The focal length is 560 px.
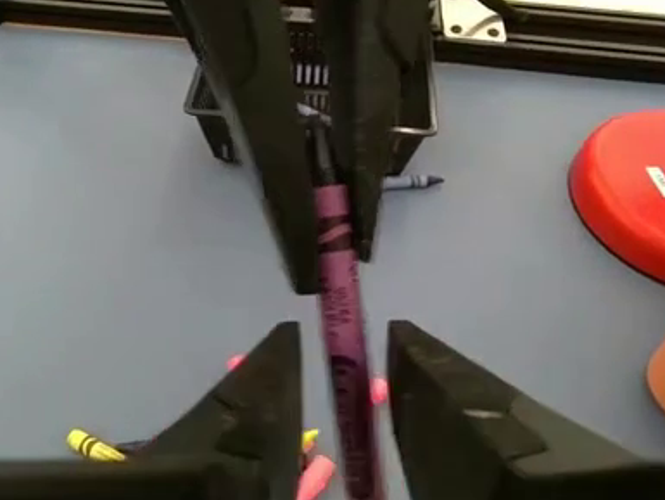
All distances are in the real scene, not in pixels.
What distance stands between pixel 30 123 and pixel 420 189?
0.943ft

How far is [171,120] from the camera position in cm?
41.2

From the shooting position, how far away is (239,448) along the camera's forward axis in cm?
6.0

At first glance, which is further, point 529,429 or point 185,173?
point 185,173

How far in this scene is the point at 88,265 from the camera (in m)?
0.327

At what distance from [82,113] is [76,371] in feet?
0.706

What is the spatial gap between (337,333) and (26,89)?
1.398ft

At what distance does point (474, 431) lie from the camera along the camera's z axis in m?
0.066

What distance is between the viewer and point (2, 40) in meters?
0.459

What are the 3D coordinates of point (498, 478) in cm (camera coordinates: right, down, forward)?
(1.8, 2.5, 6.1)

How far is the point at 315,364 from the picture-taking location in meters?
0.302

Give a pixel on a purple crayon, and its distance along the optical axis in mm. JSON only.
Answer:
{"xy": [342, 357], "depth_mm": 102}

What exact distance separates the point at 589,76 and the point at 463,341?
0.953 ft

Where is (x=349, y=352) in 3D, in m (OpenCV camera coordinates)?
(0.003, 0.018, 0.102)

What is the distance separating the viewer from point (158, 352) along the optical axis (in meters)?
0.297

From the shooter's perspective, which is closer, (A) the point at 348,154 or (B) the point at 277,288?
(A) the point at 348,154

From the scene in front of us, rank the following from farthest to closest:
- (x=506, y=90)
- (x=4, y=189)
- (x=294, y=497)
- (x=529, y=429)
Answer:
(x=506, y=90), (x=4, y=189), (x=294, y=497), (x=529, y=429)

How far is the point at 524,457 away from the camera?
0.197ft
